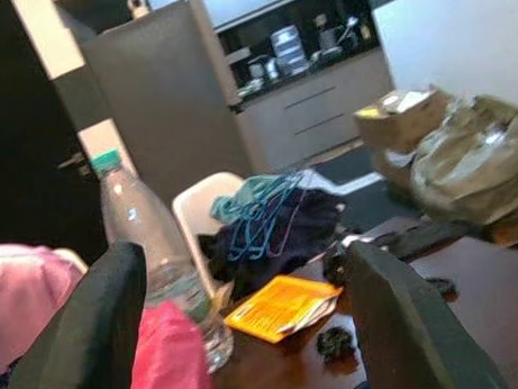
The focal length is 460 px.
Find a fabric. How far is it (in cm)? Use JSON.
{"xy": [307, 217], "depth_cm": 116.9}
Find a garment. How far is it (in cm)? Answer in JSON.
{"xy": [20, 285], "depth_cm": 78.0}
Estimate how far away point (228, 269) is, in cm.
118.6
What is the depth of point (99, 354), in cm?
6.8
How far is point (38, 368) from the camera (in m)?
0.065
